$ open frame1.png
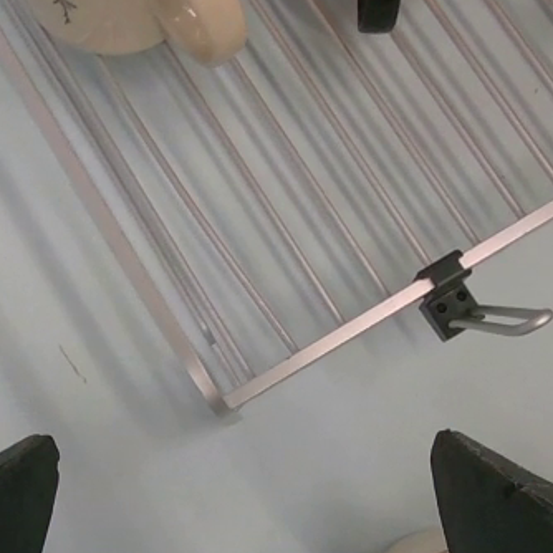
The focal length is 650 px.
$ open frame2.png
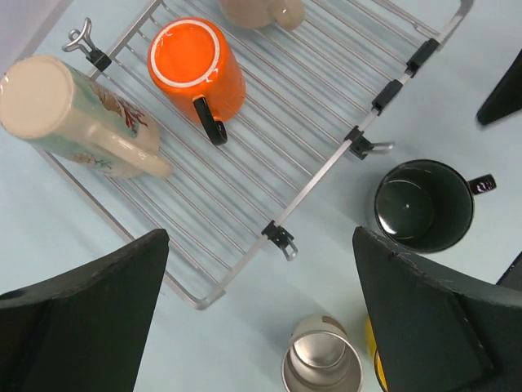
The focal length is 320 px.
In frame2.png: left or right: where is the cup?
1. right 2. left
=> 2
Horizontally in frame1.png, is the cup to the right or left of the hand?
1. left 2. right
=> 1
